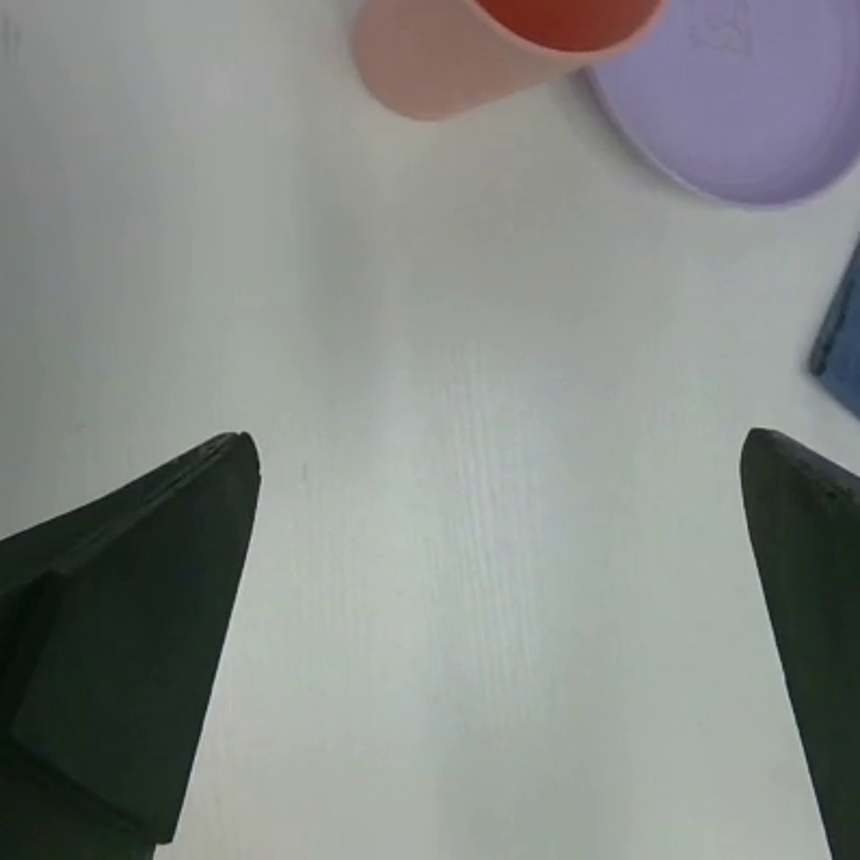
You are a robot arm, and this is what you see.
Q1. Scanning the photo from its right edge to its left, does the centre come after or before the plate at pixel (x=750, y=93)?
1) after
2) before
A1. 1

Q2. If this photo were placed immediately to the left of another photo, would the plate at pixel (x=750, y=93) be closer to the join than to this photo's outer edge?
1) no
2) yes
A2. 2

